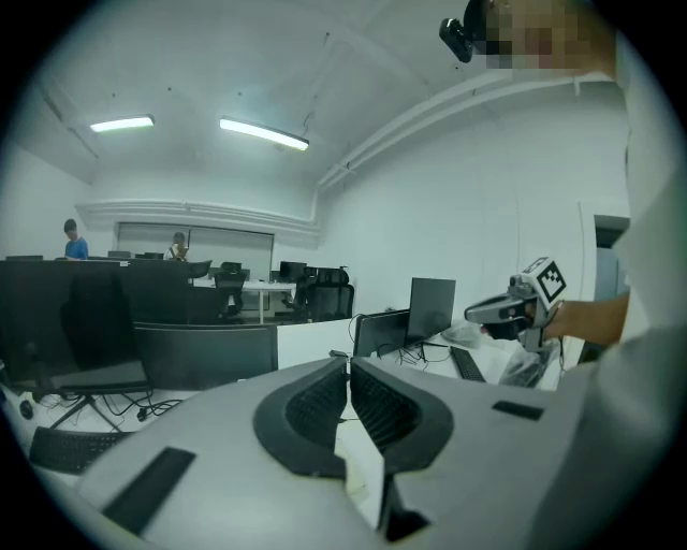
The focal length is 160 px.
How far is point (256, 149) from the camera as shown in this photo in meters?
2.485

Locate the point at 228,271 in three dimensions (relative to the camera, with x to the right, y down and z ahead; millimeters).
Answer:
(-1816, -70, 2155)

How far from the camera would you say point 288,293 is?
310.1 centimetres

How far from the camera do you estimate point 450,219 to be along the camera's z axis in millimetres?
1381

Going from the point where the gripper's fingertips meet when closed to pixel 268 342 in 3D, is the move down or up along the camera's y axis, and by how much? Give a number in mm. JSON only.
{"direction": "down", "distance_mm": 186}

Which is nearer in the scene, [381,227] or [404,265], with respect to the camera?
[404,265]

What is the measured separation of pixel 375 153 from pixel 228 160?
294.5 centimetres

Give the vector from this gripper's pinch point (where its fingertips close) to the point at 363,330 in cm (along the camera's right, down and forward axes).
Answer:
(7.3, 21.1, 64.8)

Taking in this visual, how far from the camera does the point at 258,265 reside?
3.388 m

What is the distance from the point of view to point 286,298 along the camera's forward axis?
9.833 ft

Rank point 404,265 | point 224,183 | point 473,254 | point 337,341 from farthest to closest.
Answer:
point 224,183 → point 404,265 → point 473,254 → point 337,341

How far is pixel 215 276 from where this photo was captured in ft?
6.616

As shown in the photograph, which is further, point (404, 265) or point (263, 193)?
point (263, 193)

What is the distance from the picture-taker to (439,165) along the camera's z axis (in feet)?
4.676

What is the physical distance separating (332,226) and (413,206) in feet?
6.429

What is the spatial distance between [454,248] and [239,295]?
3092 millimetres

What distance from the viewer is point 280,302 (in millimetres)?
3666

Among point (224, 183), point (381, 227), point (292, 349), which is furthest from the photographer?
point (224, 183)

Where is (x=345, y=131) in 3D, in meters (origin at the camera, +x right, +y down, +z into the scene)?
(-0.026, -2.344, 2.111)

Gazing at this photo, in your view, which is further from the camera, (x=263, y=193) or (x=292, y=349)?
(x=263, y=193)

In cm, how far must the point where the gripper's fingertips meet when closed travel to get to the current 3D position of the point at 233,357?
58.3

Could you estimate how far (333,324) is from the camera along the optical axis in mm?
1327

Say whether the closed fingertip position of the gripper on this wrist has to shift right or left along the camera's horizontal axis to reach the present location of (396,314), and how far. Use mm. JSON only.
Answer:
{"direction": "right", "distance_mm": 274}

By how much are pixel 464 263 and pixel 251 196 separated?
376.4 centimetres

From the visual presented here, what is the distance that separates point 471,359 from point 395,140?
2.345 m

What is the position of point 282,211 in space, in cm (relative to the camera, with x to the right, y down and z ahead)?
(-140.3, -142.6, 328.1)

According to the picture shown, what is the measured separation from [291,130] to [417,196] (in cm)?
222.3
